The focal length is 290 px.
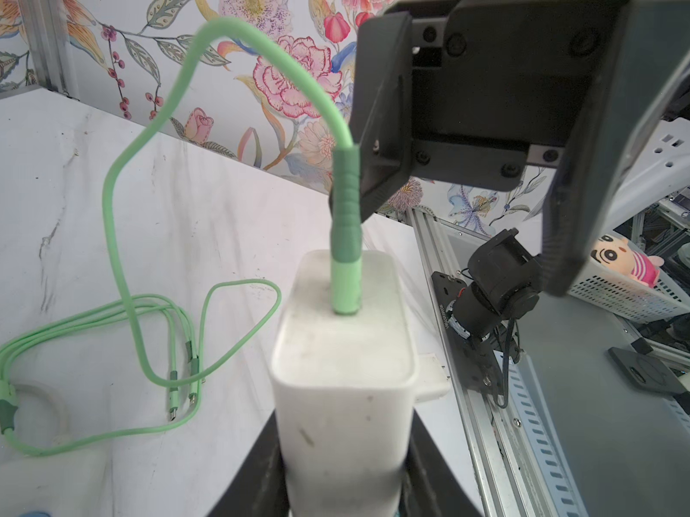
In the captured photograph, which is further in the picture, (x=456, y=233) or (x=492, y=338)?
(x=456, y=233)

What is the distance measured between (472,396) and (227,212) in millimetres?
418

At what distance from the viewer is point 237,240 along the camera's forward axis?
40.8cm

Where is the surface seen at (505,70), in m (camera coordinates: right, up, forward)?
(0.059, 0.065, 0.105)

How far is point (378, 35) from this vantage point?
10.4cm

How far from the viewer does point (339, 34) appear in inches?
19.28

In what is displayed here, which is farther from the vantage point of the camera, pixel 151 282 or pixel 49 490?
pixel 151 282

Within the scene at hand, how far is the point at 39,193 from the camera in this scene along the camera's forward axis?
0.341 metres

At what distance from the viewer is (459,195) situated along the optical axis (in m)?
0.679

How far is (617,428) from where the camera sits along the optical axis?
0.433 metres

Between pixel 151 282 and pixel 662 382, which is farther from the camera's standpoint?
pixel 662 382

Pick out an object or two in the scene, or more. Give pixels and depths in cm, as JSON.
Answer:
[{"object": "white charger block", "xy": [343, 358], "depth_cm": 6.0}]

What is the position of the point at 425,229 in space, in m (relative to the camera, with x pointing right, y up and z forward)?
(0.179, 0.062, 0.645)

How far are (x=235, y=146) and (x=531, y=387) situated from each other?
0.667m

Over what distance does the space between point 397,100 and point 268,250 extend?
332mm

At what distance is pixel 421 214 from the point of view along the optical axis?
27.28 inches

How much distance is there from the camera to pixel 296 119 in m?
0.574

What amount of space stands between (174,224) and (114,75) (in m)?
0.383
